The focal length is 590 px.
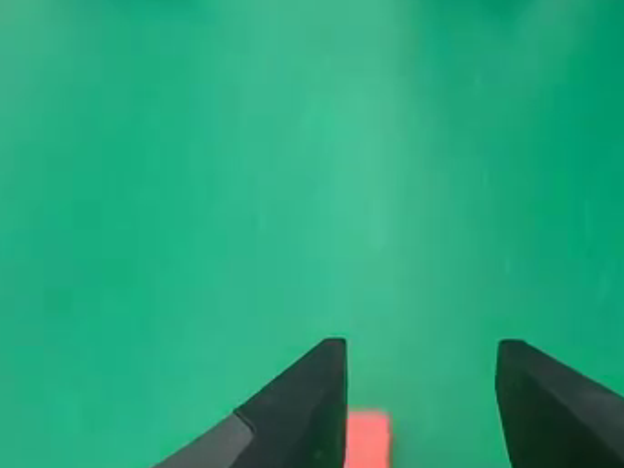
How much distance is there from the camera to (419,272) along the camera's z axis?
1.020ft

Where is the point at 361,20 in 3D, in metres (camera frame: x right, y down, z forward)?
(0.033, -0.140, 0.396)

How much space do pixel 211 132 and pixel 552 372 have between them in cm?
31.2

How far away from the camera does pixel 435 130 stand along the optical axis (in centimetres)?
35.0

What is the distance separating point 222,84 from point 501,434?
10.47 inches

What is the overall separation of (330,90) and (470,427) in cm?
21.8

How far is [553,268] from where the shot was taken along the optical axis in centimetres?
30.2

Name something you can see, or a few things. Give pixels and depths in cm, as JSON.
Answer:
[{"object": "small pink-red cube", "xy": [364, 454], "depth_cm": 24.8}]

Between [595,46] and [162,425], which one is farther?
[595,46]

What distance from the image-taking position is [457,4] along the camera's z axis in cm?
39.3

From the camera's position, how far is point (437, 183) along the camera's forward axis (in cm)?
33.4

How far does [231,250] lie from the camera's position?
13.06 inches

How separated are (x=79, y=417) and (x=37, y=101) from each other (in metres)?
0.210

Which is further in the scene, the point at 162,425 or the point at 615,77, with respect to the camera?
the point at 615,77

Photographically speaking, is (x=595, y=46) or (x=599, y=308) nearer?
(x=599, y=308)

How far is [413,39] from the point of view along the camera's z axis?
0.384 m

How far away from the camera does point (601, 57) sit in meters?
0.360

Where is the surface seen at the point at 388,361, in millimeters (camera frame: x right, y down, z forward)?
(39, 64, 291)
